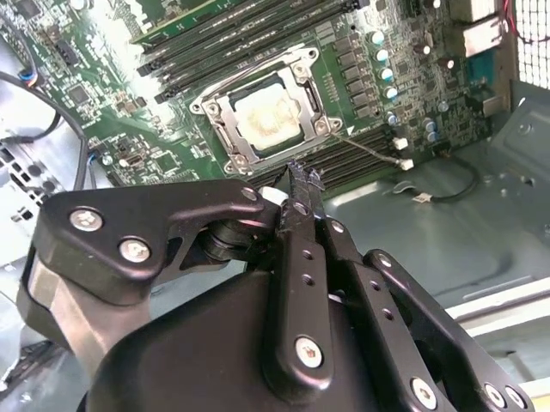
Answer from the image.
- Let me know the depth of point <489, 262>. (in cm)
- About 19.3 centimeters.
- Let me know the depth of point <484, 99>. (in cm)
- About 24.2 centimeters.
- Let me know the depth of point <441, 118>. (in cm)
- About 27.0 centimeters.
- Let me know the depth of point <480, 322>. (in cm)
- About 17.1 centimeters.
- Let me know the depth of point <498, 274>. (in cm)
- About 18.4 centimeters.
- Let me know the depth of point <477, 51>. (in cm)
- About 21.7 centimeters.
